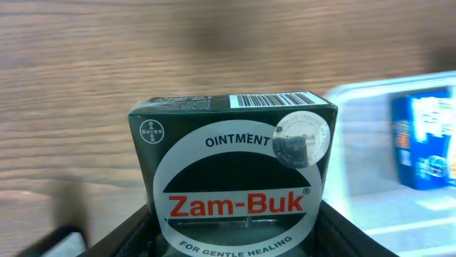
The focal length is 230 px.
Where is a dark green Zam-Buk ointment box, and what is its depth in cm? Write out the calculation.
Location: (233, 150)
Endpoints: (143, 176), (325, 173)
Size in pixels = sqrt((325 - 143)^2 + (176 - 173)^2) = 182 px
True size: about 5.6 cm
Distance = focal length * true size / size in pixels = 230 * 5.6 / 182 = 7.1 cm
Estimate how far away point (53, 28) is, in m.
0.245
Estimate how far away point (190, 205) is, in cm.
7.3
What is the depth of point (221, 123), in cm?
6.5
